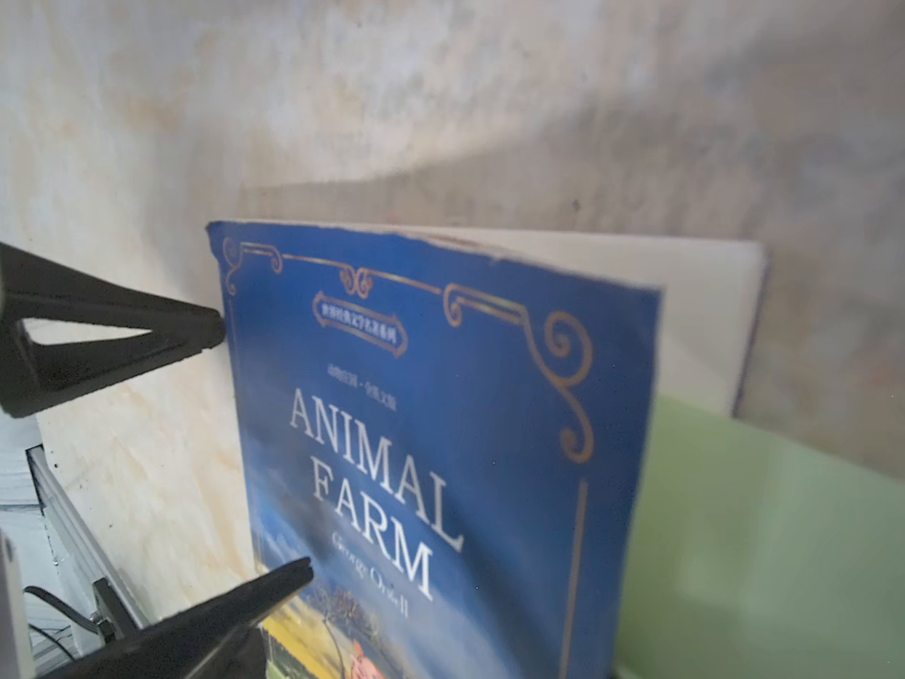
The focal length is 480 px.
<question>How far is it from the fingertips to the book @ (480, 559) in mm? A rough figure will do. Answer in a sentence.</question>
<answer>Distance is 20 mm.</answer>
